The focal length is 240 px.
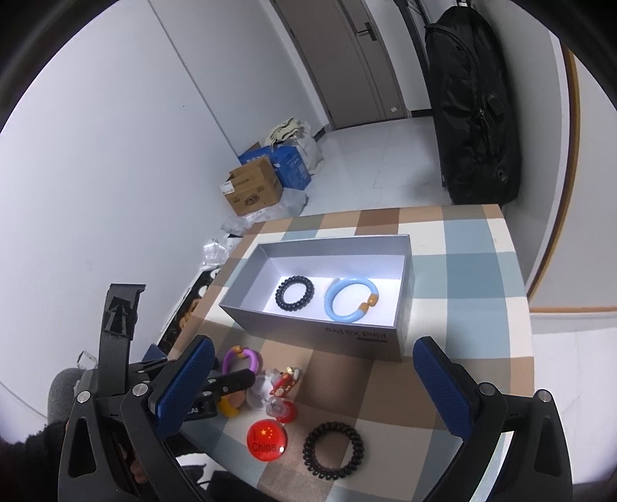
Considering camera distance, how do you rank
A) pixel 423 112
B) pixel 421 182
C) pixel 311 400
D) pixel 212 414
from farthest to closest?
pixel 423 112 → pixel 421 182 → pixel 311 400 → pixel 212 414

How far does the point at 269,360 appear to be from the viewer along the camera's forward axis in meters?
0.239

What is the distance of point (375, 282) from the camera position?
0.257 meters

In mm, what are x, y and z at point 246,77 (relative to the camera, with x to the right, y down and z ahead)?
(-495, -1388, 1264)

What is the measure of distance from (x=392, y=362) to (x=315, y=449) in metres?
0.102

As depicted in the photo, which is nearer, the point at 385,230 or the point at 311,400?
the point at 311,400

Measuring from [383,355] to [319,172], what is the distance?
1573 millimetres

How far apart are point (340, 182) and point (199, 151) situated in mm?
842

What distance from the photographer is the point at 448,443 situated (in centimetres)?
12.1

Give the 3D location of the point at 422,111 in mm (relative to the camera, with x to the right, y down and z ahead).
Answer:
(1050, -1539, 1787)

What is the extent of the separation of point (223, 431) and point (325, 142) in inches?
91.47

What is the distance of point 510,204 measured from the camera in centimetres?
40.6

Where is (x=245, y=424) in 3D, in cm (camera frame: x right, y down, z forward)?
(-6.9, 15.5, 19.3)

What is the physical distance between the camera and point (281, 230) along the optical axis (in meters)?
0.412

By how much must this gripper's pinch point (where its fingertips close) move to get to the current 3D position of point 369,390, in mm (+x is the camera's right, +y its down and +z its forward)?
(46, 68, 51)

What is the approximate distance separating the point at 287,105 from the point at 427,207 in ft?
6.484

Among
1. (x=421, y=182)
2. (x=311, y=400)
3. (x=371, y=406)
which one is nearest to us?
(x=371, y=406)

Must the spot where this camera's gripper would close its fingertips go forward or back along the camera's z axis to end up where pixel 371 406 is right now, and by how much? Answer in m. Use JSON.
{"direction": "forward", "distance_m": 0.041}

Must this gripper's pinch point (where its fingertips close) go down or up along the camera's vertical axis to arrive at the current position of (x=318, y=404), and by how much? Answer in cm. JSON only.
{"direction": "down", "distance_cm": 8.5}

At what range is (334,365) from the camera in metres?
0.210

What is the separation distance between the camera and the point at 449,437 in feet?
0.407

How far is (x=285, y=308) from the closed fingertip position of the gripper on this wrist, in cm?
15.3

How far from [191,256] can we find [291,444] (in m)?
1.107

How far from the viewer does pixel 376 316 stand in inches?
9.01

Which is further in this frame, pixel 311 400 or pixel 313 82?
pixel 313 82

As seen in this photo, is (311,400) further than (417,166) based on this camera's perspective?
No

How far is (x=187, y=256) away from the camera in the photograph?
1.058 metres
